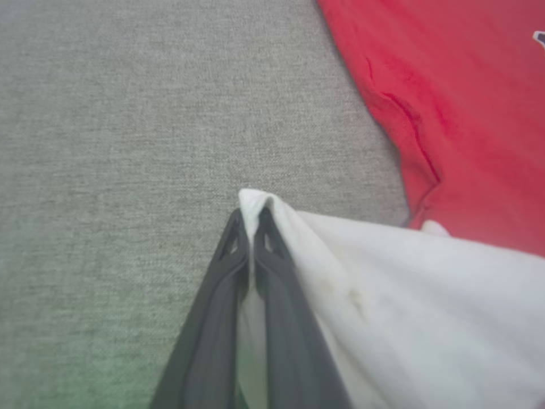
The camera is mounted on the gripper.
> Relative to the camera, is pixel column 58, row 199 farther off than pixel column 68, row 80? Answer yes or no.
no
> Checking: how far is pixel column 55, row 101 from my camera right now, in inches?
4.7
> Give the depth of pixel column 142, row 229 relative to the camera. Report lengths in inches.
3.9
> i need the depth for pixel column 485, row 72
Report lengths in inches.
5.9
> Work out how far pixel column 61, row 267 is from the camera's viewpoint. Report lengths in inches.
3.6
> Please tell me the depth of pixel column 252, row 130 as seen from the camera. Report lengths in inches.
4.7
